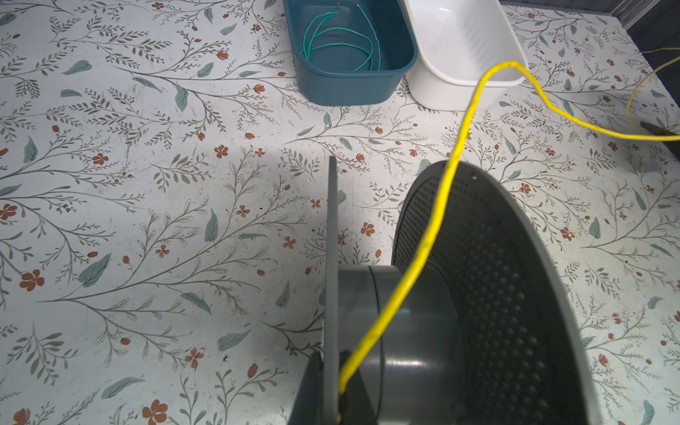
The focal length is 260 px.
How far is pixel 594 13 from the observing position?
2.047 ft

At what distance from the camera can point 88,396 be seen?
0.21 m

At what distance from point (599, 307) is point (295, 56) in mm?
467

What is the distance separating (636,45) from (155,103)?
911 mm

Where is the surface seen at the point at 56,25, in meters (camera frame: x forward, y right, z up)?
(0.339, -0.375, 0.231)

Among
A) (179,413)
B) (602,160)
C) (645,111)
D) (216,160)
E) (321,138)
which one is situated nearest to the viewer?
(179,413)

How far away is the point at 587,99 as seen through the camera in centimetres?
48.7

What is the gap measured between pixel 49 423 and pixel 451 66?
620 mm

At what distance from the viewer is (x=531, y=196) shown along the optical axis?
0.38 meters

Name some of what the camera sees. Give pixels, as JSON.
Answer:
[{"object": "yellow cable", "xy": [438, 207]}]

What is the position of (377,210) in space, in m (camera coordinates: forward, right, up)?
(0.329, 0.046, 0.003)

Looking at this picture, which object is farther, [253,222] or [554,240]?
[554,240]

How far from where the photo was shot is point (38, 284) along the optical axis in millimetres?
234

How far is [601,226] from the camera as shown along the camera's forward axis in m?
0.39

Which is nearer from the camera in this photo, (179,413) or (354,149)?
(179,413)

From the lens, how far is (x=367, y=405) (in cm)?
7.0

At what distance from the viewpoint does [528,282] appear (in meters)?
0.09
